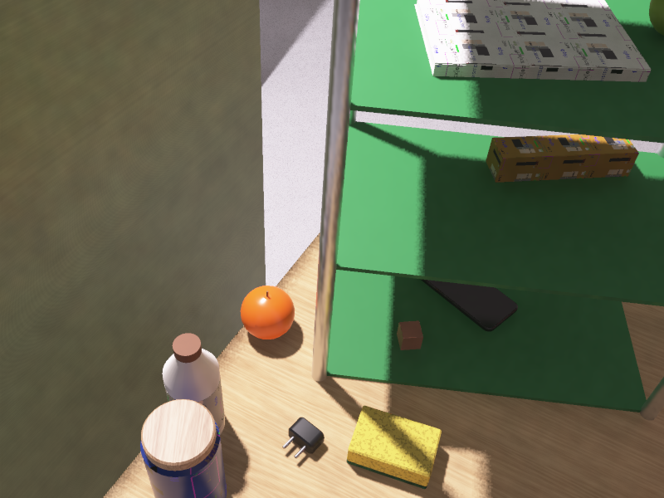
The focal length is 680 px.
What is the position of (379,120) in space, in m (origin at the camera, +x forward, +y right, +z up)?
(2.793, 0.196, 0.526)

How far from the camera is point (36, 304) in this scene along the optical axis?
932 millimetres

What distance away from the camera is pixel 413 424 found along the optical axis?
827 mm

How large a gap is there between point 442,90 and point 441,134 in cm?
31.3

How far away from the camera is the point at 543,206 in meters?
0.842

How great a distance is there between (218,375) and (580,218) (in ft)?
1.545

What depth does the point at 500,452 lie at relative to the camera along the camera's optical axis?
2.771 ft

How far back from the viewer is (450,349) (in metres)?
0.944

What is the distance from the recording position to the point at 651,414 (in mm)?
879

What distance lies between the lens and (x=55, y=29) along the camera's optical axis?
2.549 feet

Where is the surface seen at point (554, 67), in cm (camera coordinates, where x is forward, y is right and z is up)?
(64.1, 20.9, 17.1)

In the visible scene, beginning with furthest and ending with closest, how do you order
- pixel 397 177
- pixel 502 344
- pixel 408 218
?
pixel 502 344 > pixel 397 177 > pixel 408 218

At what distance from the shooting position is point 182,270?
1.260m

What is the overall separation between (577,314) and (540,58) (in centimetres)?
47.5

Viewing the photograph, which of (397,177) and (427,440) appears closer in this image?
(427,440)

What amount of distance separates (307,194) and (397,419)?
1681mm

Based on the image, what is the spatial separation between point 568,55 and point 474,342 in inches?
17.17

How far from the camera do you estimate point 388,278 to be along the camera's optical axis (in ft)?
3.374

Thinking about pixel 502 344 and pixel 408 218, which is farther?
pixel 502 344

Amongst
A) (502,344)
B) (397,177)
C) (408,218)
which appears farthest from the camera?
(502,344)

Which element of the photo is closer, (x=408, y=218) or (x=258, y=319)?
(x=408, y=218)

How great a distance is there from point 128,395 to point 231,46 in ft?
2.151

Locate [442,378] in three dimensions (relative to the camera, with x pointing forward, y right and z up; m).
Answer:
(0.909, 0.148, -0.173)
